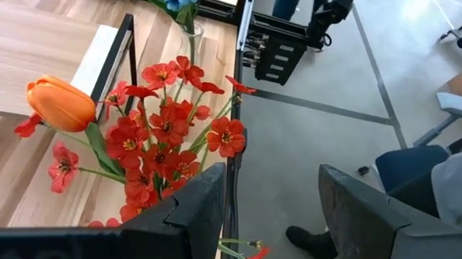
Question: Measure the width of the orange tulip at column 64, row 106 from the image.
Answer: 3.0 centimeters

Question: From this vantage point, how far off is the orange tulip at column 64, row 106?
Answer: 17.8 centimeters

